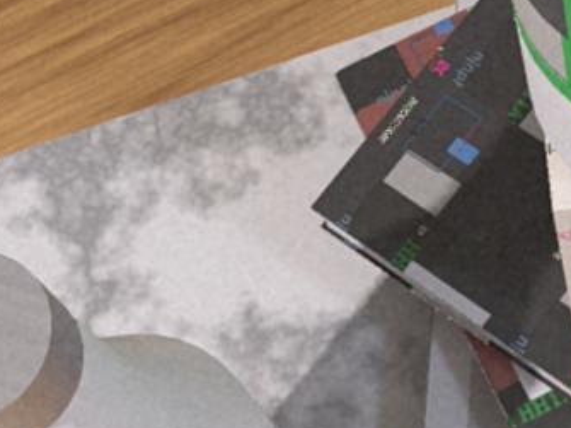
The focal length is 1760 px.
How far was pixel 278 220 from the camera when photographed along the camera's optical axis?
0.545 meters

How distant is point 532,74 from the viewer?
0.364 metres

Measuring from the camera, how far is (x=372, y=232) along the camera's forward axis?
18.98 inches

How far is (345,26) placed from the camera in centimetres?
56.5

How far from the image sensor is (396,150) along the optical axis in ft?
1.606

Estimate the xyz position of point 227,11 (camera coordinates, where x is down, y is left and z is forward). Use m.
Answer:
(-0.066, 0.019, 0.576)

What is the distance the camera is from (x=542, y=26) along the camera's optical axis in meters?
0.326

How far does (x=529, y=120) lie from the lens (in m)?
0.485

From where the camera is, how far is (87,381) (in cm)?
31.0

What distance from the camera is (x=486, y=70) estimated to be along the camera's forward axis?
493 millimetres
